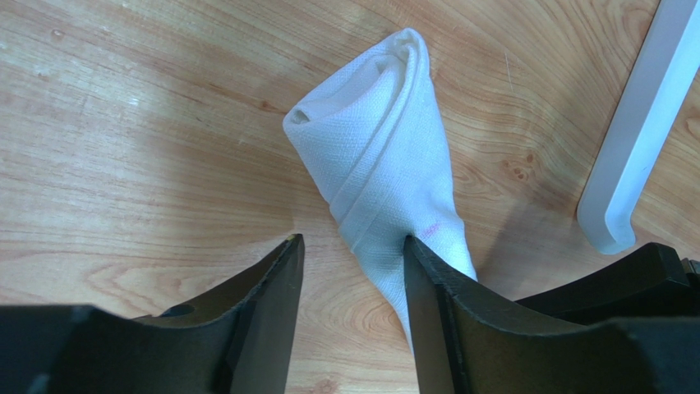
lateral delta fingertips to the white stand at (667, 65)
17.8 cm right.
The cloth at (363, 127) closer than 2.2 cm to the fingertips? Yes or no?
No.
How far in front of the tool tip does the white stand sit along the approach axis, ignoring sideways offset?
About 10.8 cm.
